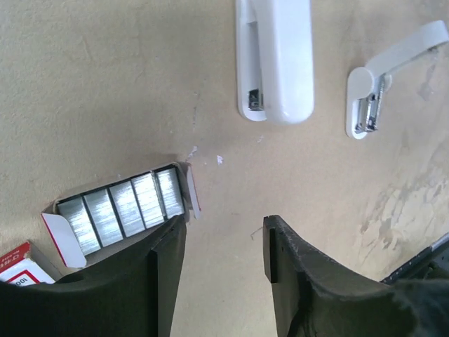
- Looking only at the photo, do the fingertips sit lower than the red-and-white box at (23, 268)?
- no
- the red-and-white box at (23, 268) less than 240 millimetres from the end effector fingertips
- yes
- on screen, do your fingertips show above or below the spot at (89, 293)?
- above
